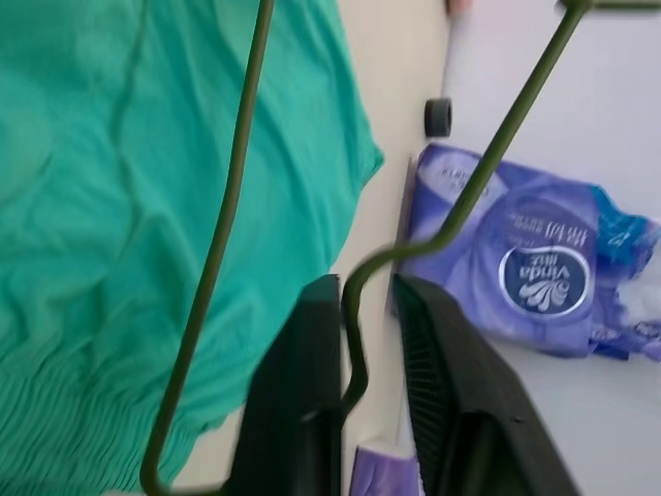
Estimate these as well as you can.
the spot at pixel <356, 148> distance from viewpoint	34.6 cm.
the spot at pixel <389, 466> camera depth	43.7 cm.
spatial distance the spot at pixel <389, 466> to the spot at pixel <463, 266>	24.5 cm.
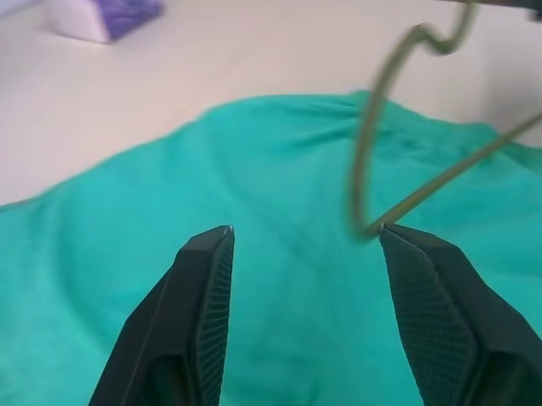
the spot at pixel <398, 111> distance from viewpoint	31.9 cm.
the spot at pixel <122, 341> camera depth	6.4 cm.
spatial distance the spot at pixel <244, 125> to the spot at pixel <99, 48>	27.6 cm.
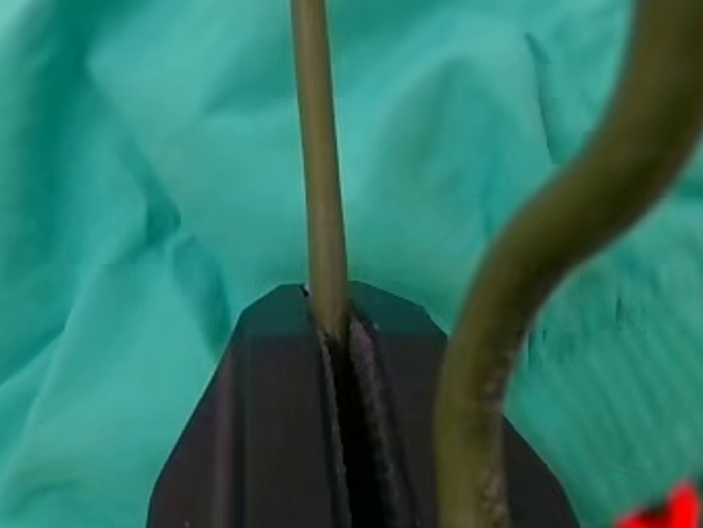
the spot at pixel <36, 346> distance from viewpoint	14.6 cm.
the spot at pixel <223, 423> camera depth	6.8 cm.
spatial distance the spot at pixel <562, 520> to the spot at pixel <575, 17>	10.9 cm.
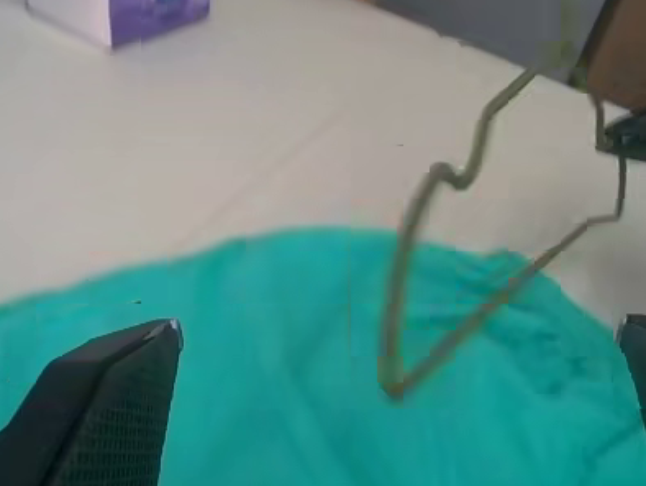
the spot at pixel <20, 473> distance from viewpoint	6.3 cm.
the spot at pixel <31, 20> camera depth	52.1 cm.
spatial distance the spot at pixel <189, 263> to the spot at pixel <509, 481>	18.1 cm.
